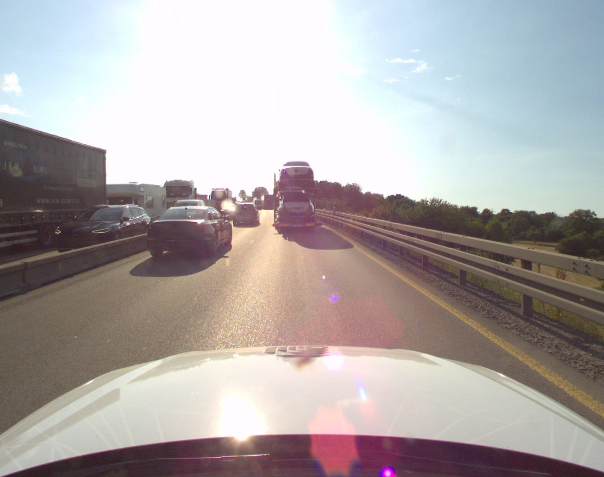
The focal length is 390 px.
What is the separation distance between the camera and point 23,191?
1192 centimetres

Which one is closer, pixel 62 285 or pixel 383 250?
pixel 62 285

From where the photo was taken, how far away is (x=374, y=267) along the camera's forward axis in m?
9.19

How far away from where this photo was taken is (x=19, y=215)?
11.8 m

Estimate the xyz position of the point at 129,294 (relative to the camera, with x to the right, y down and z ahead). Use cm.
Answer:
(-289, 91, 653)

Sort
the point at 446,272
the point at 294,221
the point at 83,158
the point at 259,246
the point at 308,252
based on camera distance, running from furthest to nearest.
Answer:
the point at 294,221 > the point at 83,158 > the point at 259,246 > the point at 308,252 > the point at 446,272

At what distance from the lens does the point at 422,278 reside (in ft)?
25.7

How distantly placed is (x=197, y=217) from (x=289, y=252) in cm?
315

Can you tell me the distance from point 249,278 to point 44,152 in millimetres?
9940

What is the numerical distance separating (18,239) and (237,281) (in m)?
9.69

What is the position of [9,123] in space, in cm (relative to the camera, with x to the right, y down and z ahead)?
(-878, -341, 1115)

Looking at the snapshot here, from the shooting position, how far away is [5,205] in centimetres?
1110

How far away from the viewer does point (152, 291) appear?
22.1 feet

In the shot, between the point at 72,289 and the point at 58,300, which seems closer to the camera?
the point at 58,300

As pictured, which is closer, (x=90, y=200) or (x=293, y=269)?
(x=293, y=269)

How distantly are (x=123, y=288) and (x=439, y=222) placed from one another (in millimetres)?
74040

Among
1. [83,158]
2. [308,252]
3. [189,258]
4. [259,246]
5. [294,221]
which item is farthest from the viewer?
[294,221]

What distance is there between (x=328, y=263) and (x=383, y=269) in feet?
5.17

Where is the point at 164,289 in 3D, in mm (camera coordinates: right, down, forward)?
(-2409, 863, 6871)

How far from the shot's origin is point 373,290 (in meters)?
6.76

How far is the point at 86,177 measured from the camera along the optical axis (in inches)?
618

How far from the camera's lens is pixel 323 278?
7.76 m

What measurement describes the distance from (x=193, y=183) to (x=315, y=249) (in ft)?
82.9
